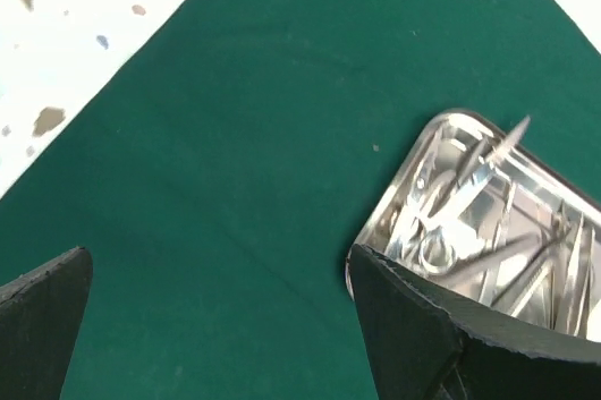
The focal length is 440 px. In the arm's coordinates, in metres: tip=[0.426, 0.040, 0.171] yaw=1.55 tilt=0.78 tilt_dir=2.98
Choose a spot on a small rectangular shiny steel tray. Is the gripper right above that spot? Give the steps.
Small rectangular shiny steel tray: at (544, 209)
Where the gripper would land: (197, 198)
Error right in the image ≈ 0.272 m
Error up in the image ≈ -0.011 m
Image right, in the arm's axes = (cos(yaw), sin(yaw)) = (cos(1.55), sin(1.55)) = (0.021, 1.000)
Image up, in the arm's axes = (-sin(yaw), cos(yaw)) = (-1.000, 0.021)
Move = error right × image right + error up × image up = 0.272 × (0.021, 1.000) + (-0.011) × (-1.000, 0.021) = (0.017, 0.272) m
Goal = tip + move = (0.426, 0.040) + (0.017, 0.272) = (0.443, 0.312) m
Distance to move = √(0.017² + 0.272²) = 0.273 m
Lined up (within 0.02 m)? 0.273 ≥ 0.02, so no
